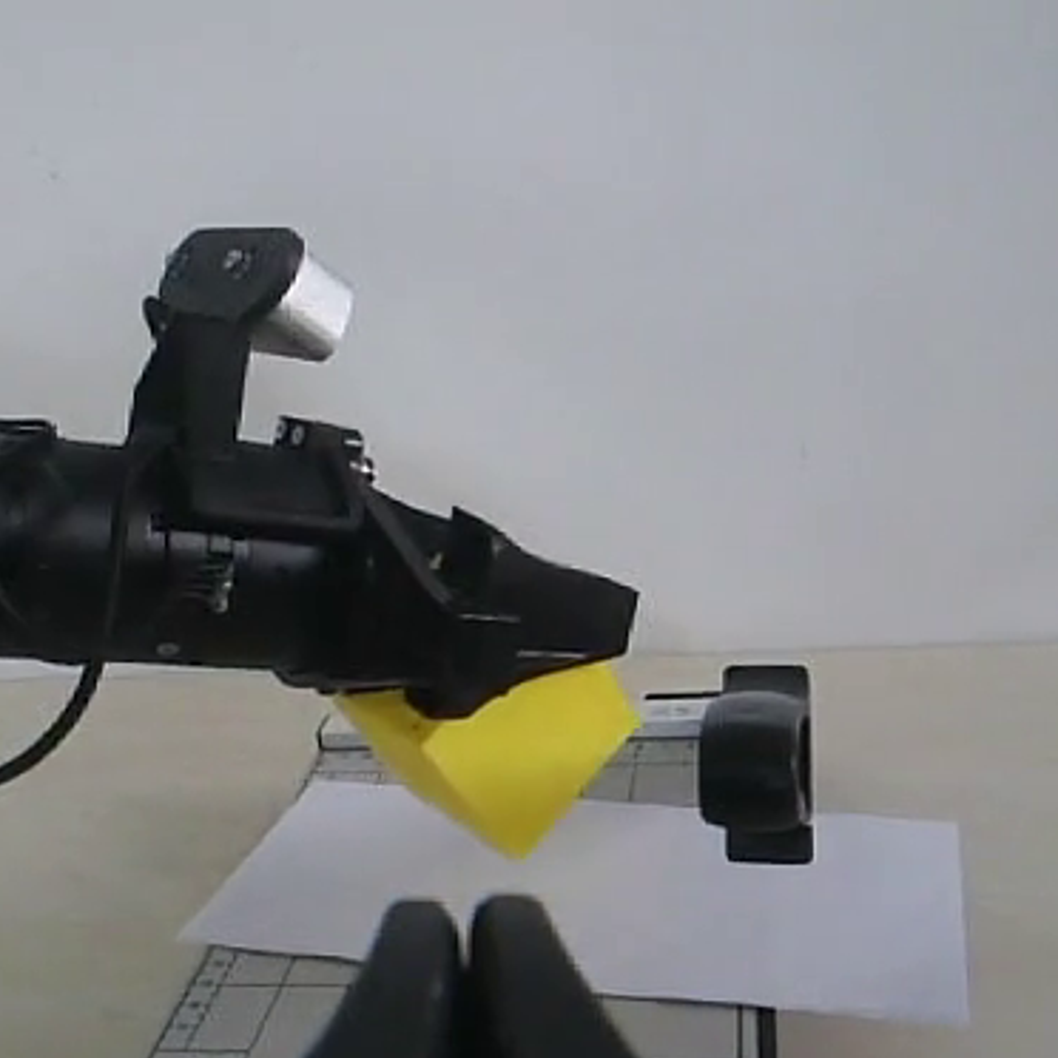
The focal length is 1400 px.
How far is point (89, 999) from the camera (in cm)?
50.8
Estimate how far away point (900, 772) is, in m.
0.578
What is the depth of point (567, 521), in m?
0.689
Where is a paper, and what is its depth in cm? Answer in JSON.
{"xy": [857, 931], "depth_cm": 42.0}
